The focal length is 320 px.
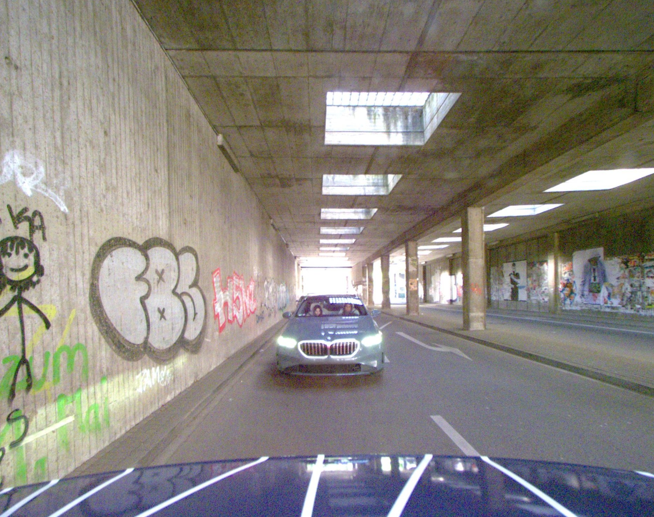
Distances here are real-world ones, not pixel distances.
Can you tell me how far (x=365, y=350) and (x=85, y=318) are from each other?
372cm

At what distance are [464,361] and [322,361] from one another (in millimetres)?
4025

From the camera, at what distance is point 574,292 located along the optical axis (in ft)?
55.1

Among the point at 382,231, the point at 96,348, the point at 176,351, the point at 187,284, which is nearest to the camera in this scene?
the point at 96,348

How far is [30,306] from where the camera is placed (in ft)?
7.56

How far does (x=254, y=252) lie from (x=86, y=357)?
8154mm

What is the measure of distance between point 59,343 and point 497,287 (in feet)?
85.9

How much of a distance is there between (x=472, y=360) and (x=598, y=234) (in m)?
13.2

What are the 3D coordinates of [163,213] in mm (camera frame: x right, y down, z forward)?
(-2323, -622, 4567)

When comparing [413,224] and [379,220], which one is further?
[413,224]

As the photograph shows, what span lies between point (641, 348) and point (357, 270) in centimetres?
3238

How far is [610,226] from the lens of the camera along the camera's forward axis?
14996 millimetres

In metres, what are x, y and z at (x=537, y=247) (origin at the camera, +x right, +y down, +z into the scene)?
(12.81, -0.56, 19.83)

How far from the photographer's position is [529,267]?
2060 cm

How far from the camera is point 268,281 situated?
13.5m

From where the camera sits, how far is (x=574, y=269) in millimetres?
16949

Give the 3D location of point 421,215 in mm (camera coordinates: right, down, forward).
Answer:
(4041, -1758, 14065)

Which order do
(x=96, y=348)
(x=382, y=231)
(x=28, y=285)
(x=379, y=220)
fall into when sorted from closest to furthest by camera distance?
1. (x=28, y=285)
2. (x=96, y=348)
3. (x=379, y=220)
4. (x=382, y=231)

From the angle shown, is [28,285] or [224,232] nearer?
[28,285]

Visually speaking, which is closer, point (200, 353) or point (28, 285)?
point (28, 285)

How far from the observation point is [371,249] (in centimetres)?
2495

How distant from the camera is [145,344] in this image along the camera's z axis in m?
3.71

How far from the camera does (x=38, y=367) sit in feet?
7.55
